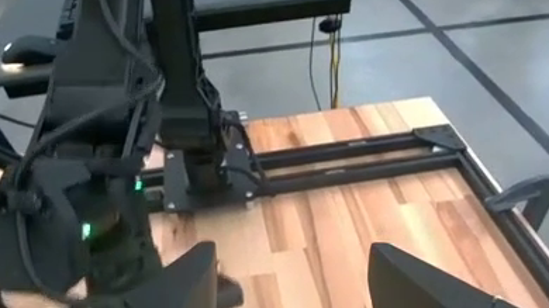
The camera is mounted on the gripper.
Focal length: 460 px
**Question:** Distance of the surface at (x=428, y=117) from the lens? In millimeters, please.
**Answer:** About 767 millimeters

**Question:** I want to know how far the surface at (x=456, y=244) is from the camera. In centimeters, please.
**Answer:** About 57.6 centimeters

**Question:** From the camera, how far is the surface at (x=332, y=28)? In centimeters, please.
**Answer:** About 128.0 centimeters

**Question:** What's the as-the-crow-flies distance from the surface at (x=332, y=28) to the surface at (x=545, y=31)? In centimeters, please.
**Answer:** About 222.7 centimeters

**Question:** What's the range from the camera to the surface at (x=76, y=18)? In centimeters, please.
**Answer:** About 34.0 centimeters

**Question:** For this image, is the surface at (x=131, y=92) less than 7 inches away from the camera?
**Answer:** No

